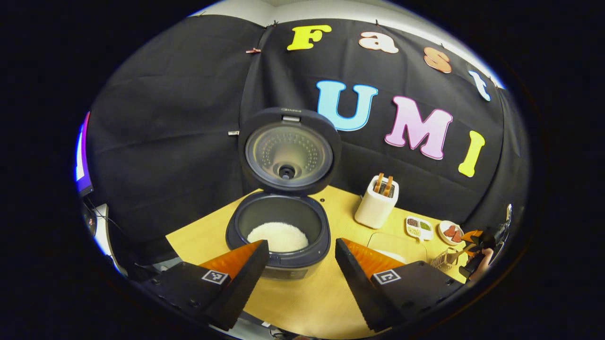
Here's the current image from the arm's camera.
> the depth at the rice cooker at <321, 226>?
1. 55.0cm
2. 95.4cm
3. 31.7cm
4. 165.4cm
3. 31.7cm
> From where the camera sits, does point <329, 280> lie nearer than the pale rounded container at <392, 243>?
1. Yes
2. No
1. Yes
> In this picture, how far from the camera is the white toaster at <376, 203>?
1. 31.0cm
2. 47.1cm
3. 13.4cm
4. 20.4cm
2. 47.1cm
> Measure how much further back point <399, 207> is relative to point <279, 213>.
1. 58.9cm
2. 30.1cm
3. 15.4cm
2. 30.1cm
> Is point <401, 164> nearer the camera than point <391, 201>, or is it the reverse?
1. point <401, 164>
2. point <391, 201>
2. point <391, 201>
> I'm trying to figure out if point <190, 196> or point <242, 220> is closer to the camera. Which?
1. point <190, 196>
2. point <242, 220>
2. point <242, 220>
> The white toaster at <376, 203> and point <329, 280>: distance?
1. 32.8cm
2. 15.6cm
1. 32.8cm
